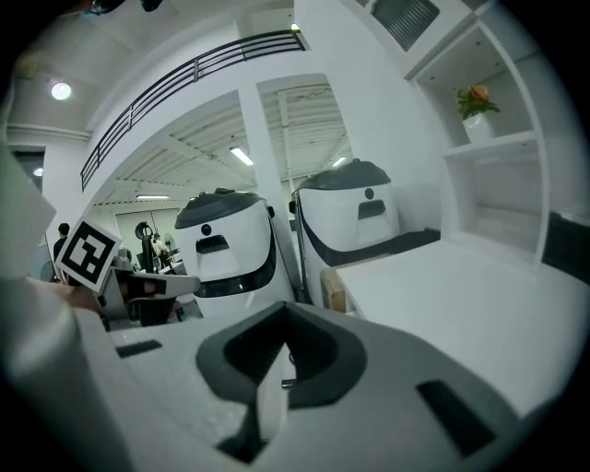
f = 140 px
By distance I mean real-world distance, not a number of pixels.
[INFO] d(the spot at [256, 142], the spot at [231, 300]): 133.1 cm.
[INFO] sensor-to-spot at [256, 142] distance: 116.8 cm.
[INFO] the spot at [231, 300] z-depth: 64.0 cm.
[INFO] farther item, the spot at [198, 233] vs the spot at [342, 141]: The spot at [342, 141].
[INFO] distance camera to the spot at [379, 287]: 22.1 cm.
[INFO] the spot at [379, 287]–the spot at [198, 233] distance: 70.0 cm.
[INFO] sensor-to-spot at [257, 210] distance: 69.8 cm.
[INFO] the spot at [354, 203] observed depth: 58.4 cm.
